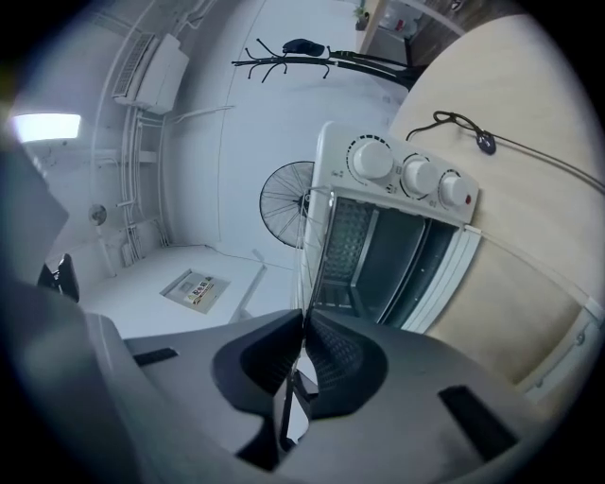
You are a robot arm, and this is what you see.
How far is point (361, 233) located from point (335, 305)? I need it in centimeters.
23

Along the viewing direction, how far away is point (244, 163)? I need it in centimeters.
141

Am I right that point (426, 225) is closer to the camera than point (325, 182), or not? Answer yes or no.
No

Given 100 centimeters, is point (361, 233) nearer the camera than that? Answer yes or no.
Yes

How much distance separates the camera from point (335, 305)? I need it in centimeters.
40

distance camera point (361, 233)
I need it in centimeters.
42

Point (307, 174) is less than 200 centimeters from camera, true? Answer yes or no.
Yes

